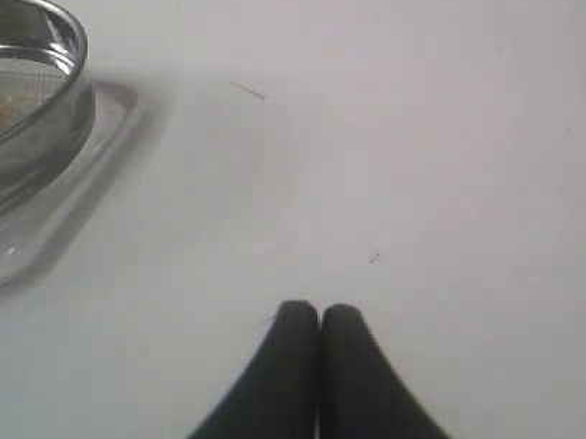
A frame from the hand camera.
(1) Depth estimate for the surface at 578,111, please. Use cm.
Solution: 42.6 centimeters
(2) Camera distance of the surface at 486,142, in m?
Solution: 0.410 meters
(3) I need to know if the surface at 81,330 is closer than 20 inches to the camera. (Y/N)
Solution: Y
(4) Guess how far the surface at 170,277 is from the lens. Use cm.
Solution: 34.9 centimeters
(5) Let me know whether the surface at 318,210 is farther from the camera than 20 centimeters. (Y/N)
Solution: Y
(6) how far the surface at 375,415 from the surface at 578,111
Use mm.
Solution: 391 millimeters
